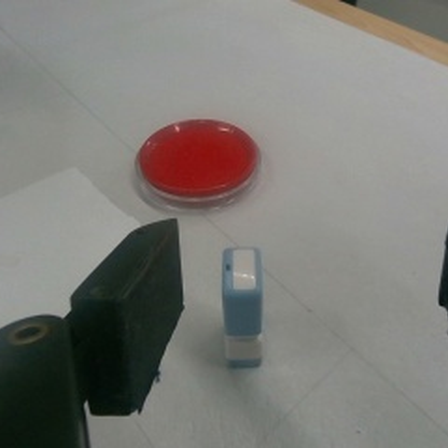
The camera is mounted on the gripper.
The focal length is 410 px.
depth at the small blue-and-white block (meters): 0.146
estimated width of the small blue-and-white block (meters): 0.014
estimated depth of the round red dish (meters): 0.260
